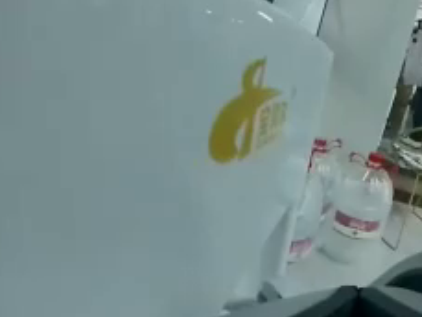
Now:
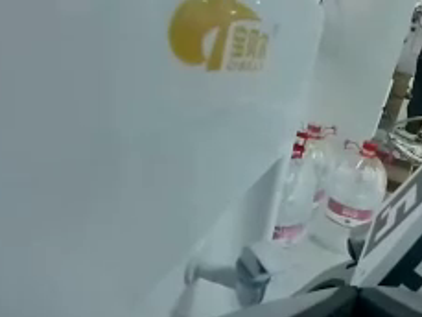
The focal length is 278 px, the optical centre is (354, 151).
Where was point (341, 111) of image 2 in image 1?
[345, 124]
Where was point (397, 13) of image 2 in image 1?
[398, 25]
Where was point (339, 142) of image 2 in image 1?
[345, 155]
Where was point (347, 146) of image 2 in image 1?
[352, 158]
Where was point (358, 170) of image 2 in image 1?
[364, 182]
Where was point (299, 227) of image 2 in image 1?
[307, 241]
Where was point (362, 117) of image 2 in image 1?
[366, 130]
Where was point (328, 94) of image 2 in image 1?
[333, 108]
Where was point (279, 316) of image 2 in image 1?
on the gripper
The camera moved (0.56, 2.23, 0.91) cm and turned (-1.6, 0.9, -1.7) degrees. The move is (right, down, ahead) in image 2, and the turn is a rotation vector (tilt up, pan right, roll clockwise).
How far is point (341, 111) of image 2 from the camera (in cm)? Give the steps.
Match in image 1: (345, 124)
Lens distortion: small
With the camera's turn undone = (345, 124) rotated by (1.6, -0.9, 1.7) degrees = (342, 116)
Disparity in y = 116 − 111 = 5 px, too small to triangulate
Depth by eye ≈ 136.5 cm
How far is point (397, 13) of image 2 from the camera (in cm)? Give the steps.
Match in image 1: (398, 25)
Lens distortion: too large to triangulate
Depth by eye ≈ 122.2 cm
